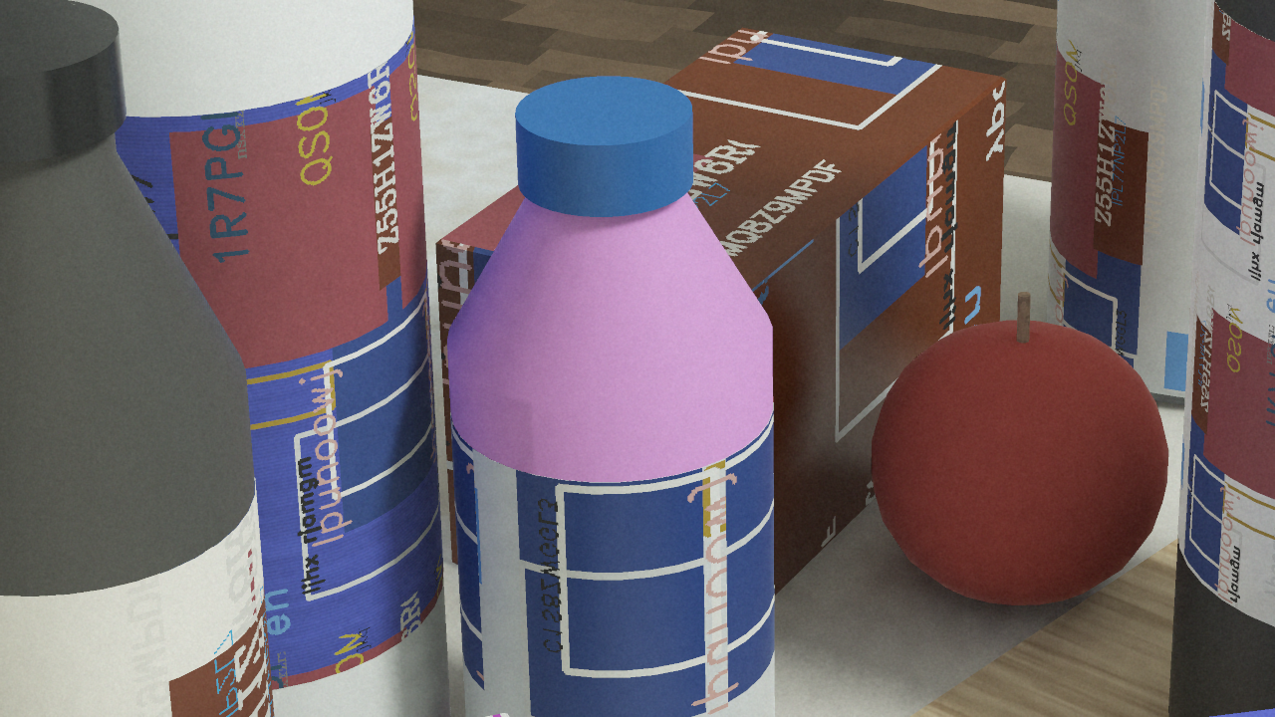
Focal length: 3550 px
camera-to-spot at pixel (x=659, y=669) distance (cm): 62
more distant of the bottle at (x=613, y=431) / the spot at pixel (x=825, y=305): spot at pixel (x=825, y=305)
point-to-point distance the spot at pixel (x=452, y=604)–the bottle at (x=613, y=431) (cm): 14
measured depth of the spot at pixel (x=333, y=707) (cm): 63
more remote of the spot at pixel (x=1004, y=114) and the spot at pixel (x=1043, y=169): spot at pixel (x=1043, y=169)
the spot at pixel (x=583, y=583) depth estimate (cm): 61
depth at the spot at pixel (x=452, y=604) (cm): 73
